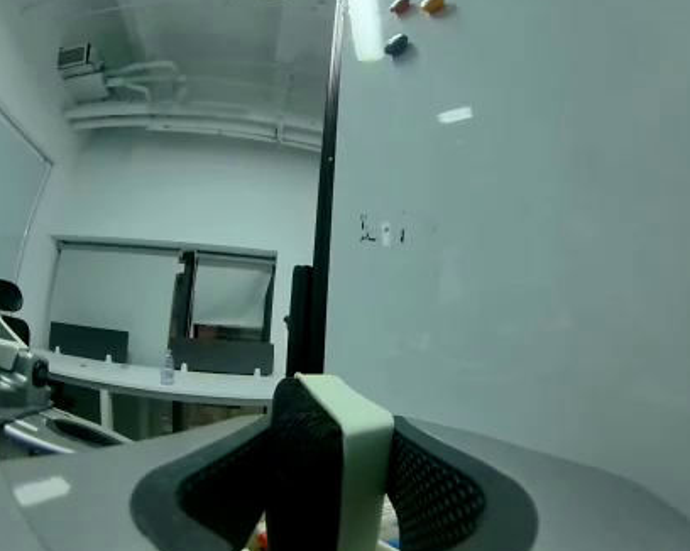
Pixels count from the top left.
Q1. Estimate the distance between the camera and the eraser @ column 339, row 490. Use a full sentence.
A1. The camera is separated from the eraser @ column 339, row 490 by 0.07 meters.

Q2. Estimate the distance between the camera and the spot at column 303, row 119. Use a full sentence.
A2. The scene depth at the spot at column 303, row 119 is 2.01 meters.

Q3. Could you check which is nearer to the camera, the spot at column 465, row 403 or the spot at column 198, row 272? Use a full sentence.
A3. In this photo, of the spot at column 465, row 403 and the spot at column 198, row 272, the one closer to the camera is the spot at column 465, row 403.

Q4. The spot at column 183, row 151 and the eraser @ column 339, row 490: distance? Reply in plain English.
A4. Straight-line distance, the spot at column 183, row 151 to the eraser @ column 339, row 490: 2.73 meters.

